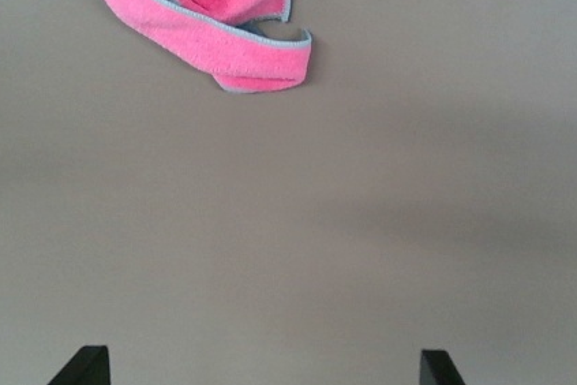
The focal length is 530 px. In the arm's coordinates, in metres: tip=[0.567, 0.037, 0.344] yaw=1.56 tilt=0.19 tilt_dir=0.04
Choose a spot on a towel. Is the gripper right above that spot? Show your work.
Towel: pixel (217, 14)
Where the gripper would land: (285, 119)
Error right in the picture ≈ -0.054 m
Error up in the picture ≈ 0.096 m
Picture right, in the arm's axes = (cos(yaw), sin(yaw)) = (cos(1.56), sin(1.56)) = (0.011, 1.000)
Picture up, in the arm's axes = (-sin(yaw), cos(yaw)) = (-1.000, 0.011)
Move = error right · picture right + error up · picture up = -0.054 · (0.011, 1.000) + 0.096 · (-1.000, 0.011) = (-0.097, -0.053) m
New position = tip + move = (0.567, 0.037) + (-0.097, -0.053) = (0.470, -0.016) m
Length of the move = √((-0.097)² + (-0.053)²) = 0.111 m
Lined up (within 0.02 m)? 0.111 ≥ 0.02, so no
